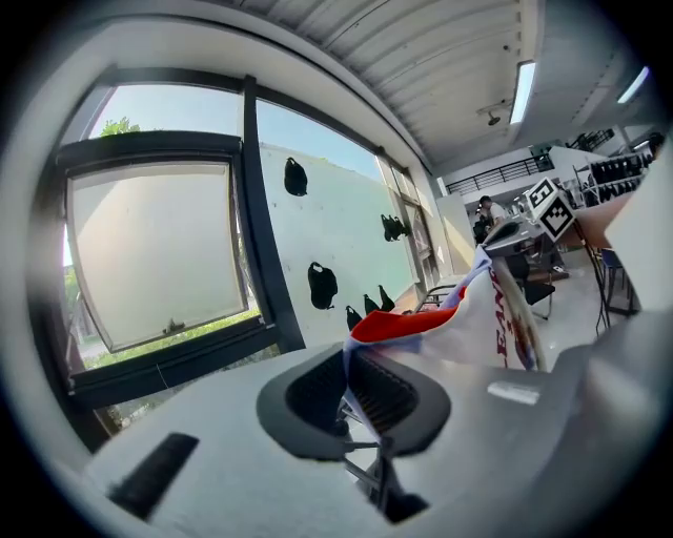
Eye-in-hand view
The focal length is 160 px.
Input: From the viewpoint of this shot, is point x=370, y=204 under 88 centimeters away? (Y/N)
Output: N
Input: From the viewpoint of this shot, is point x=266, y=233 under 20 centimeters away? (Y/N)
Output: N
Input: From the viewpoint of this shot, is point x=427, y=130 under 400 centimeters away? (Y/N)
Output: Y
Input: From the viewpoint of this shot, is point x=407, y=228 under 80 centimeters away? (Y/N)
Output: N
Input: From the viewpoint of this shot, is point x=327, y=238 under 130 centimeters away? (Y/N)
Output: Y
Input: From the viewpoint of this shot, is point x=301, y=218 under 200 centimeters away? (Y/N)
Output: Y
